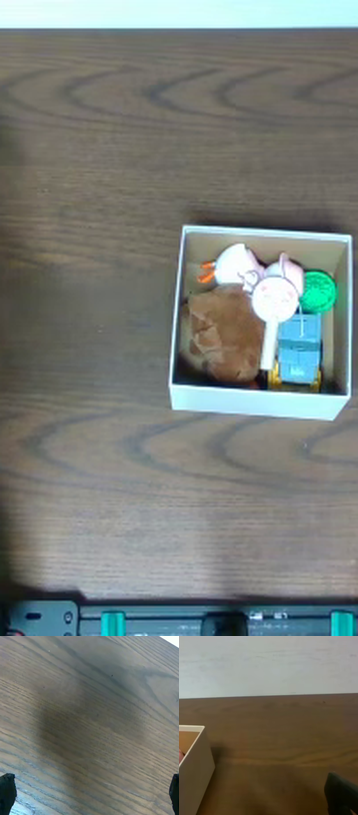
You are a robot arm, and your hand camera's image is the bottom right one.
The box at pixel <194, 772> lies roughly 16.5 centimetres from the fingertips.
